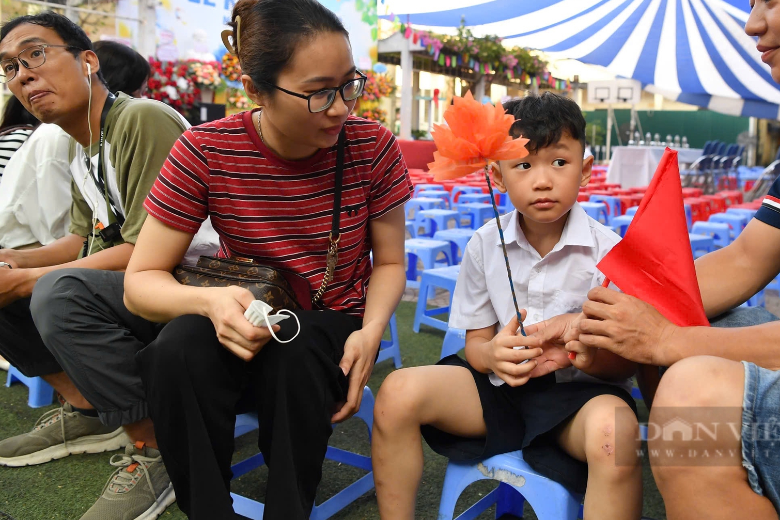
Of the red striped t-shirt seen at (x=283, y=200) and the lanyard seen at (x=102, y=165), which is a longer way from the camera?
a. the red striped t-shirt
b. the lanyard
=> b. the lanyard
